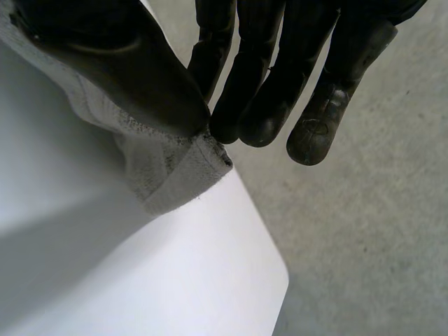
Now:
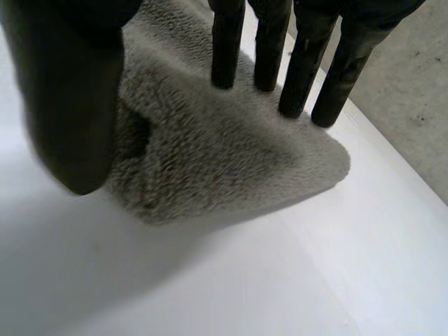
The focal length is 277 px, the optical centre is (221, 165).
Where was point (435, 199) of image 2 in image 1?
[238, 185]
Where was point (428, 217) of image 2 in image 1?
[218, 196]
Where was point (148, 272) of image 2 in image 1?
out of view
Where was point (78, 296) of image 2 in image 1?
out of view
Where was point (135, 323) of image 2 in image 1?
out of view
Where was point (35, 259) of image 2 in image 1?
out of view
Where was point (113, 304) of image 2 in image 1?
out of view
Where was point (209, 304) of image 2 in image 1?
out of view
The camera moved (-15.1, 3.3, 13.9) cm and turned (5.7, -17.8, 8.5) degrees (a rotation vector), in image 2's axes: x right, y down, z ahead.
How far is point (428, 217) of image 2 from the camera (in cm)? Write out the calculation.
Match in image 1: (218, 196)
Lens distortion: small
With the camera's turn undone = (218, 196) rotated by (-5.7, 17.8, -8.5) degrees = (314, 220)
Shift in x = 314 - 428 = -114 px
Pixels from centre = 314 - 221 = 93 px
Depth = (focal length * move right - pixels from centre * move ahead) / shift = (277 * (-15.1) - 93 * 13.9) / (-114) = (-4182.7 - 1292.7) / (-114) = -5475.4 / (-114) = 48.0 cm
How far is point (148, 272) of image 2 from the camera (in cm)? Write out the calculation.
Match in image 1: out of view, so can't triangulate
Depth ≈ 22.2 cm
